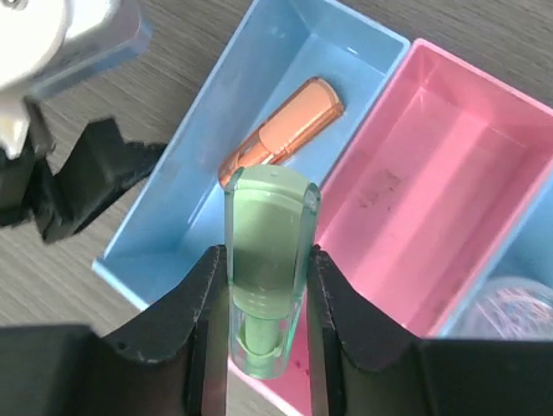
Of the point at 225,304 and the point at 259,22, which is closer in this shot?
the point at 225,304

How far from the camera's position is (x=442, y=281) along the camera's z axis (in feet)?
0.86

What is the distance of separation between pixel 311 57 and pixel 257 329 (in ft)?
0.62

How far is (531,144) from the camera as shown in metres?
0.24

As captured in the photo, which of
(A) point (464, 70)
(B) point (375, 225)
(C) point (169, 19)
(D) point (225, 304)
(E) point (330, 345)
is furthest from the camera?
(C) point (169, 19)

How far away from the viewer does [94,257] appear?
325 mm

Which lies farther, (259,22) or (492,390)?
(259,22)

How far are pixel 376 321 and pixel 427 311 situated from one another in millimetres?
188

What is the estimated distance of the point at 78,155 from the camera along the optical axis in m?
0.17

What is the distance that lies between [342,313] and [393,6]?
0.759 ft

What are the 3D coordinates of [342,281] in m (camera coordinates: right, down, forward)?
(0.015, 0.017, 0.114)

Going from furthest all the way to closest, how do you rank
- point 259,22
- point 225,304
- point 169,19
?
point 169,19 → point 259,22 → point 225,304

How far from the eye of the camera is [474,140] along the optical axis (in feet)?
0.85

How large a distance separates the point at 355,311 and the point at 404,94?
0.592 ft

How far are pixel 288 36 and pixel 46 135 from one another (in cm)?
15.5

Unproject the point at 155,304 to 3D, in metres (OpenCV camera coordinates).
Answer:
(-0.024, 0.019, 0.097)

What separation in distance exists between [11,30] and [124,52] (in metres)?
0.03

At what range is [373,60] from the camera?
263 mm

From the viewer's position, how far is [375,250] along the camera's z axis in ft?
0.90

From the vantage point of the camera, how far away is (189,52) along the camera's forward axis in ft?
1.00

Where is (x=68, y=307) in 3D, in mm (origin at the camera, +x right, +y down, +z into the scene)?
(-141, 67, 331)

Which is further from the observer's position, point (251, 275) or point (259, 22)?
point (259, 22)

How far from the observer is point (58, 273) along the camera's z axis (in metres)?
0.33
